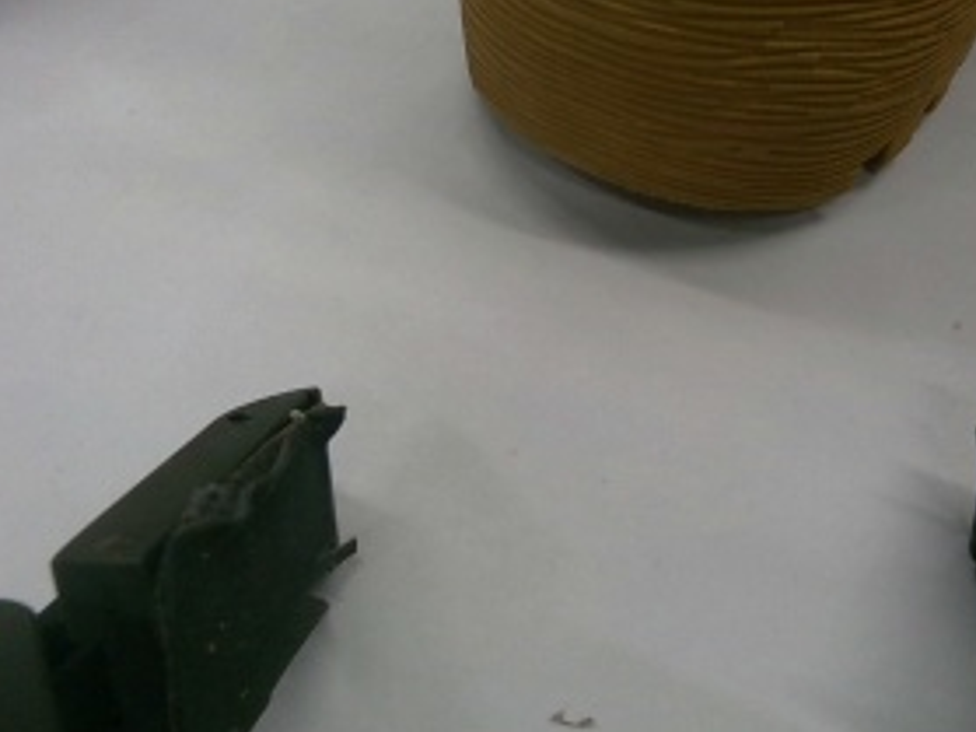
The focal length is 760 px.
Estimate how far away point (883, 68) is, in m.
0.106
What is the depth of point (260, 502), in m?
0.069
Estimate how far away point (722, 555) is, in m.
0.101
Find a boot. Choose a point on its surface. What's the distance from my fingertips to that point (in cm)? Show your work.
Where the fingertips would meet: pixel (646, 428), depth ~ 11.2 cm
Boot: pixel (732, 71), depth ~ 10.4 cm
Ahead = object depth - fingertip depth = 10.4 - 11.2 = -0.8 cm
Right of the fingertips ~ 1.1 cm
Down from the fingertips ~ -4.9 cm
Total distance = sqrt(ahead**2 + right**2 + down**2) = sqrt((-0.8)**2 + 1.1**2 + (-4.9)**2) = 5.1 cm
